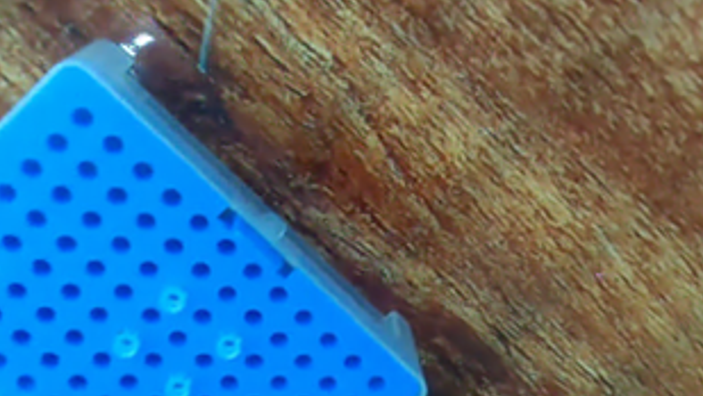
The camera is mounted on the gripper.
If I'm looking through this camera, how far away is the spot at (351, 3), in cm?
The spot at (351, 3) sits 26.8 cm from the camera.
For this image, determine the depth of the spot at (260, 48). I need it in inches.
Seen from the camera, the spot at (260, 48) lies at a depth of 10.7 in.
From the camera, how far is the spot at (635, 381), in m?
The depth of the spot at (635, 381) is 0.306 m.
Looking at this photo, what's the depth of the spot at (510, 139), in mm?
The spot at (510, 139) appears at a camera distance of 281 mm.
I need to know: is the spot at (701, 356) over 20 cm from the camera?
yes
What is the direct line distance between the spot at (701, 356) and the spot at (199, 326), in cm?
Between the spot at (701, 356) and the spot at (199, 326), the distance is 15.1 cm.
